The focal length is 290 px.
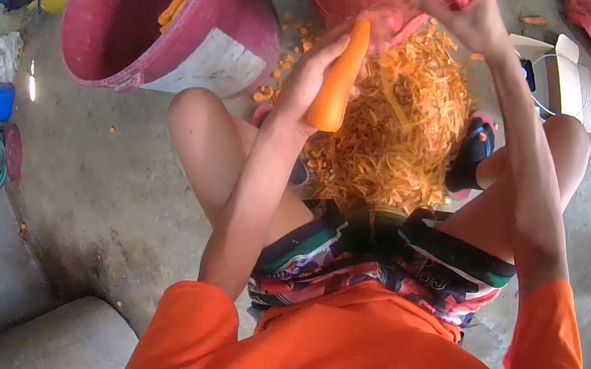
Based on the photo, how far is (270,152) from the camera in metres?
0.330

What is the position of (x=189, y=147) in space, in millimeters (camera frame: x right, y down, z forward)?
(-151, -51, 385)

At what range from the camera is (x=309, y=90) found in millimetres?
304

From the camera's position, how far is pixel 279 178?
1.159ft

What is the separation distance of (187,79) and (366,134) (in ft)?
1.562

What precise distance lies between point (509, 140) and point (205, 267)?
0.425m

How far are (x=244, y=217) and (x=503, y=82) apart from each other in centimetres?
35.9

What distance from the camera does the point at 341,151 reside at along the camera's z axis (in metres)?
0.803

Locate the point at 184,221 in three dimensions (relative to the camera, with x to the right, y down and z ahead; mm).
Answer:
(-407, 138, 982)

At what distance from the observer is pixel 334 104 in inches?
12.13

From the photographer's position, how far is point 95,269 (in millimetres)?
1163

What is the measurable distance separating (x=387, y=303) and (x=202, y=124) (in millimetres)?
366

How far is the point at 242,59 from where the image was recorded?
2.034 ft

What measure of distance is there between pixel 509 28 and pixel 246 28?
836 millimetres

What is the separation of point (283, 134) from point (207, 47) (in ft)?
0.973

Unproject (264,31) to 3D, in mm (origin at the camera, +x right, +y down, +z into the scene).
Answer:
(-79, -391, 654)

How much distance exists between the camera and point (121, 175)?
1.037m

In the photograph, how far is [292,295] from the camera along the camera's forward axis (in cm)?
41.9
